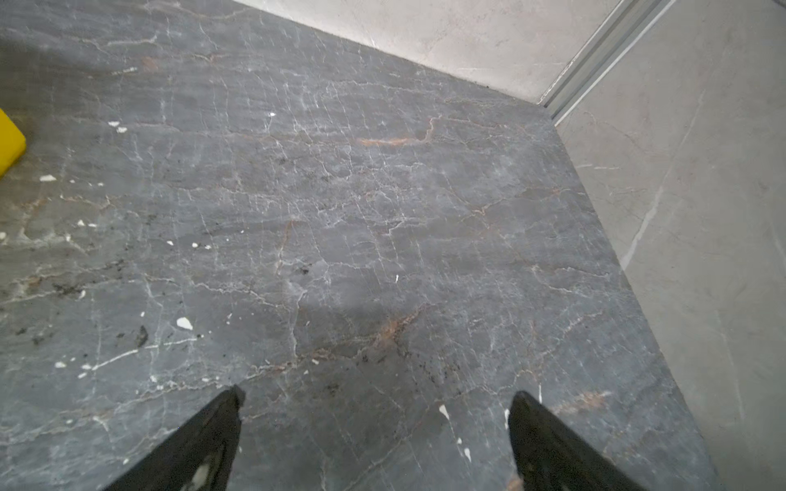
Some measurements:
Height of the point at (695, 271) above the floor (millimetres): 18
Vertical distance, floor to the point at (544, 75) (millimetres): 28
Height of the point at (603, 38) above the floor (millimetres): 88
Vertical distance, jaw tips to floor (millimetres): 76
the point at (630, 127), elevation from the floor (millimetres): 48
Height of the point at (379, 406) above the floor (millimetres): 0
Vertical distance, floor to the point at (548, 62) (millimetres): 42
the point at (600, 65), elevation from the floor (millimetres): 65
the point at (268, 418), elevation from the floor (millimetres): 0
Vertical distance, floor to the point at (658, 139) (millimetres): 60
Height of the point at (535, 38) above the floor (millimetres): 61
